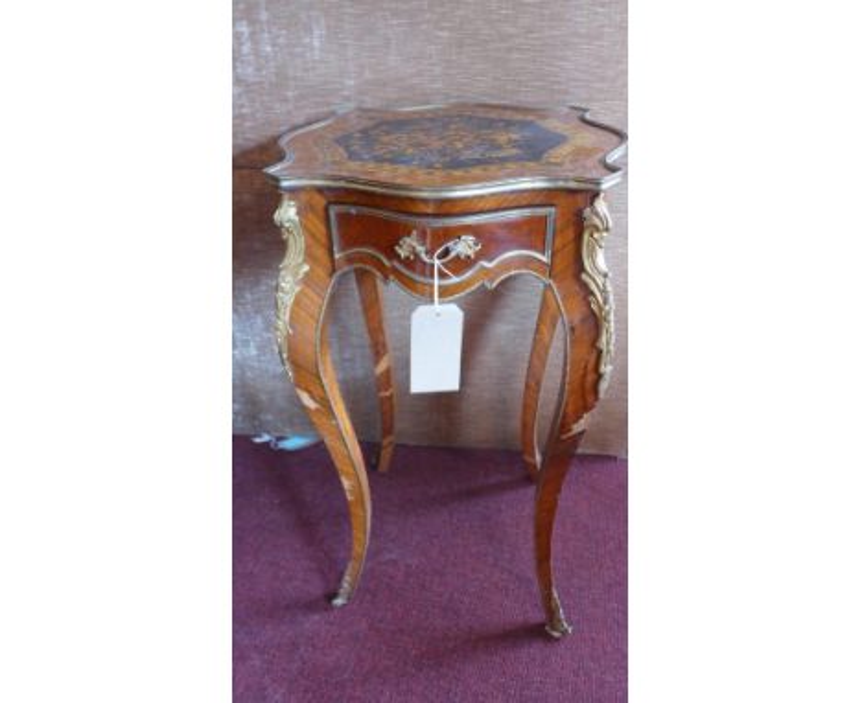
The distance between the lens and the white price tag at (435, 348) is 135 centimetres.
The nearer to the camera, of pixel (470, 549) and the curved table leg at (321, 372), is the curved table leg at (321, 372).
From the lens, the wooden side table at (431, 208) is about 125 centimetres away.
From the look of it, the marquetry inlaid table top at (450, 149) is 138 centimetres from the camera.
